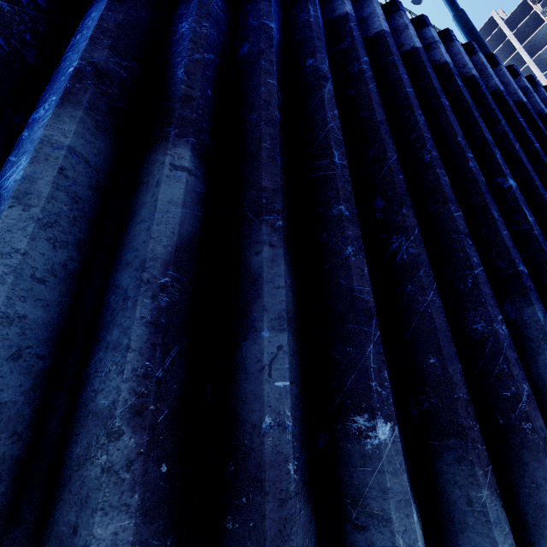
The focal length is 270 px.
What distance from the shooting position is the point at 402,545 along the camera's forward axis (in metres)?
1.00

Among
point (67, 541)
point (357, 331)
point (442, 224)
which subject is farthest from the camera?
point (442, 224)

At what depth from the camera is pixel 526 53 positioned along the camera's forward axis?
1752 inches

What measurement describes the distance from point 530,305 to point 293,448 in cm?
201

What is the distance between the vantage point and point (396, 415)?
124 centimetres

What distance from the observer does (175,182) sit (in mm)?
1313

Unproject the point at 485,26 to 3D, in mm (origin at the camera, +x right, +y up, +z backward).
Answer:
(41061, 47670, -52875)

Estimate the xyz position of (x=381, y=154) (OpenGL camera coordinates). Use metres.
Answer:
(0.83, 0.92, -2.10)

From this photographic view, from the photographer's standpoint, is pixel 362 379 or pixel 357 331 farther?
pixel 357 331

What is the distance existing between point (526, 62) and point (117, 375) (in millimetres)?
69286

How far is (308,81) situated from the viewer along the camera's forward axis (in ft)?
7.38

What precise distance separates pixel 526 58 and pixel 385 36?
65751 mm

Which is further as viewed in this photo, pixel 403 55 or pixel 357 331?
pixel 403 55

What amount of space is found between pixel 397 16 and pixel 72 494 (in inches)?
218

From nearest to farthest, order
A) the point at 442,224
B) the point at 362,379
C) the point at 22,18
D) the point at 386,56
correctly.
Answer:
the point at 362,379 → the point at 22,18 → the point at 442,224 → the point at 386,56

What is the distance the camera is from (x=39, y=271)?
39.5 inches

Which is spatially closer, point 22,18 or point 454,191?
point 22,18

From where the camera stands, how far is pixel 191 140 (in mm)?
1463

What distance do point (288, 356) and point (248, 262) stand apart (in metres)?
0.48

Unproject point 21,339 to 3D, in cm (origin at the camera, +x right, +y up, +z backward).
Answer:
(-84, -22, -92)

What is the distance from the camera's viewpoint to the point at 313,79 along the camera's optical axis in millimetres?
2240

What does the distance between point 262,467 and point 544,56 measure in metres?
69.9

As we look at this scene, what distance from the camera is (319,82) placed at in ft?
7.20
